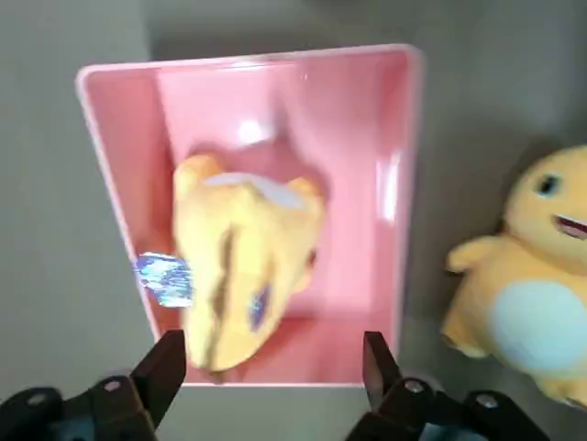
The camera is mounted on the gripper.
**Question:** What's the depth to the spot at pixel (413, 367) (centimeters)? Reply in plain English.
**Answer:** Depth: 48.9 cm.

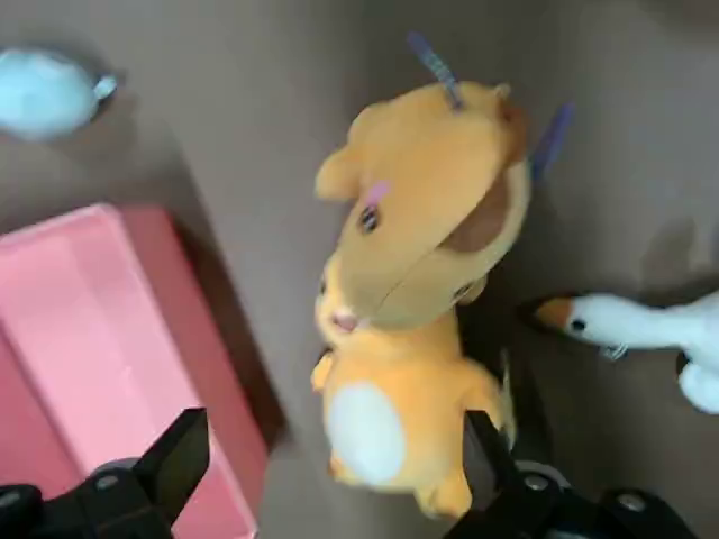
**Question:** What's the depth to the spot at pixel (664, 176) (centimeters)? Reply in plain English.
**Answer:** Depth: 40.8 cm.

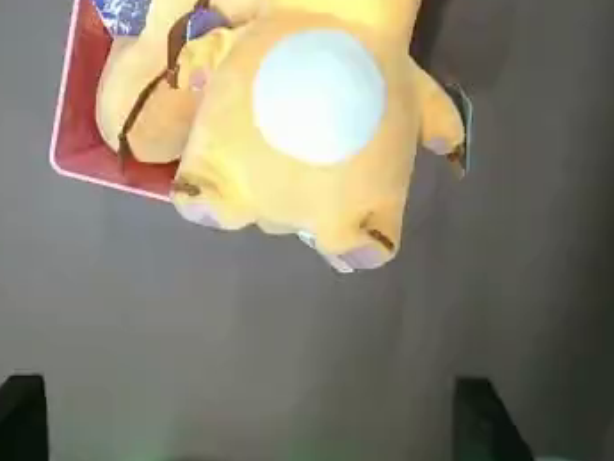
**Question:** What's the depth to the spot at pixel (554, 339) (centimeters)? Reply in plain English.
**Answer:** Depth: 67.0 cm.

